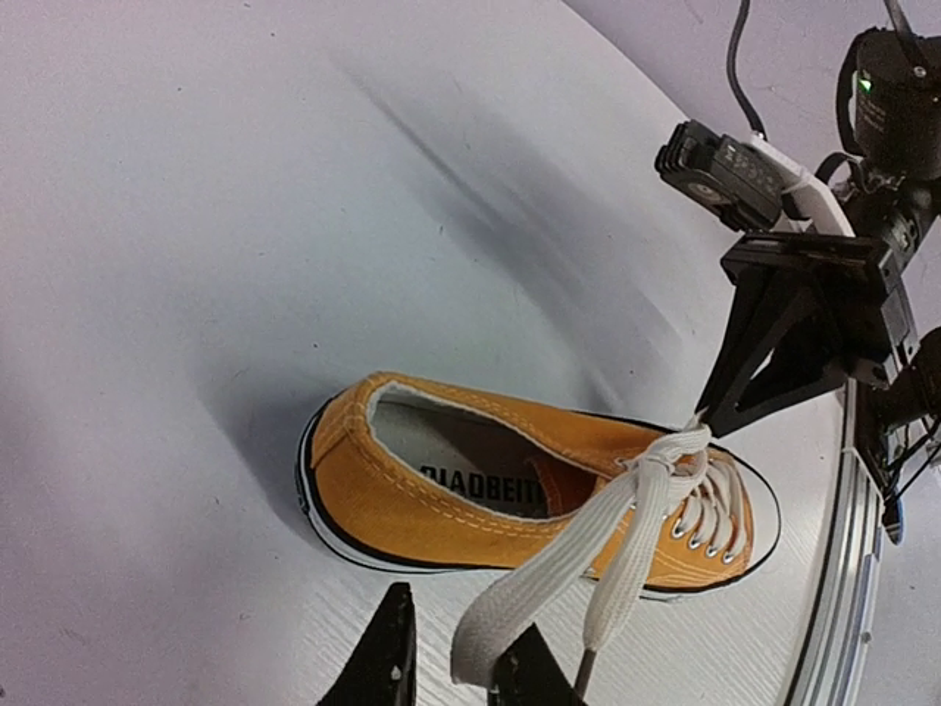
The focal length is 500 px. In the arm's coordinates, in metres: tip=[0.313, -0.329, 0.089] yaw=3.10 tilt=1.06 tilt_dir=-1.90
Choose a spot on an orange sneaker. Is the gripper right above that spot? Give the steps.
Orange sneaker: pixel (427, 522)
Where the gripper would land: (350, 603)
Error right in the image ≈ 0.005 m
Error up in the image ≈ 0.021 m
Image right, in the arm's axes = (cos(yaw), sin(yaw)) = (cos(3.10), sin(3.10)) = (-0.999, 0.042)
Image up, in the arm's axes = (-sin(yaw), cos(yaw)) = (-0.042, -0.999)
Move = error right × image right + error up × image up = 0.005 × (-0.999, 0.042) + 0.021 × (-0.042, -0.999) = (-0.006, -0.021) m
Goal = tip + move = (0.313, -0.329) + (-0.006, -0.021) = (0.307, -0.350) m
Distance to move = √((-0.006)² + (-0.021)²) = 0.022 m
Lined up (within 0.02 m)? 0.022 ≥ 0.02, so no
